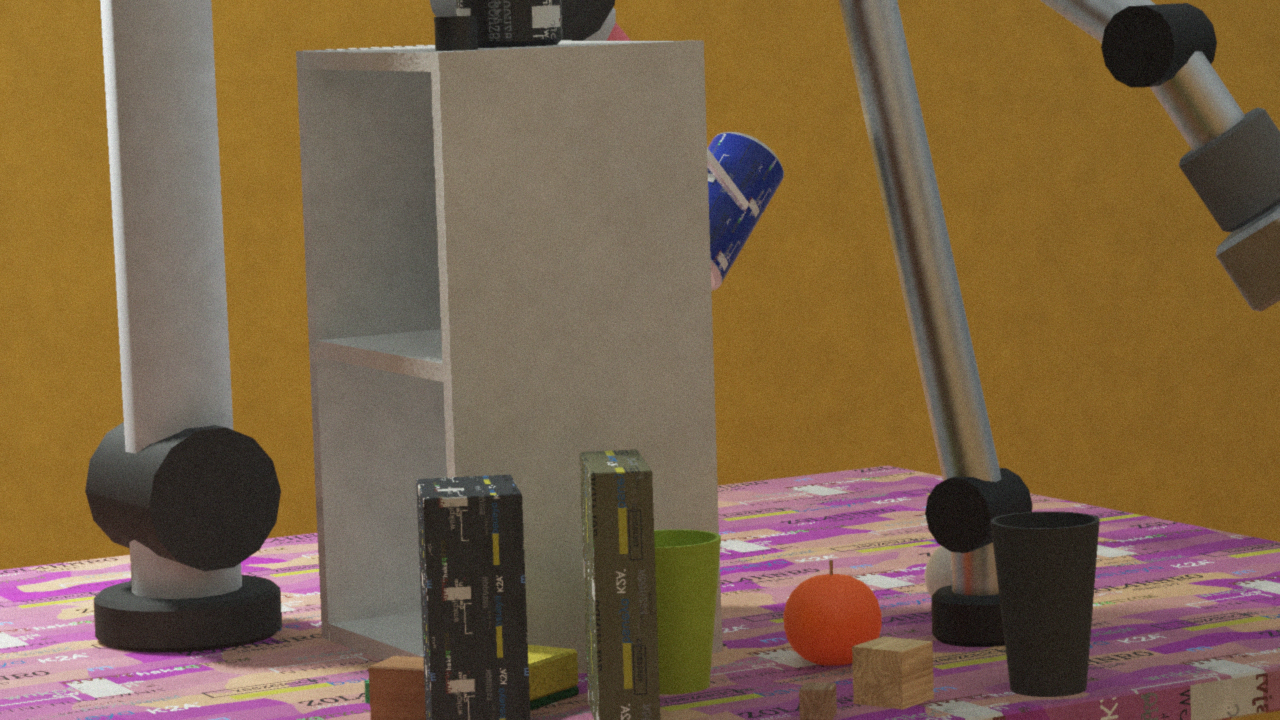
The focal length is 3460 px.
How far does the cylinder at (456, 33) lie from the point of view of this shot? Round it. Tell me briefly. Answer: The depth at the cylinder at (456, 33) is 2.4m.
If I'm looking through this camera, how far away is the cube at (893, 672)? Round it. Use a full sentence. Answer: In camera coordinates, the cube at (893, 672) has a depth of 2.2m.
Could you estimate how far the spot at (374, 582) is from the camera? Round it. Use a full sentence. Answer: The spot at (374, 582) has a depth from the camera of 2.6m.
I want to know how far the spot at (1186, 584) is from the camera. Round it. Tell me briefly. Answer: Measured from the camera, the spot at (1186, 584) is 2.7m away.
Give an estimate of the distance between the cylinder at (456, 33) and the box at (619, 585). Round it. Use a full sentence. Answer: The actual distance between the cylinder at (456, 33) and the box at (619, 585) is close to 0.4m.
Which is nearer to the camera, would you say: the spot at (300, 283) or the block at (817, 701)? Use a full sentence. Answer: Weighing the spot at (300, 283) against the block at (817, 701) for camera distance, the nearer is the block at (817, 701).
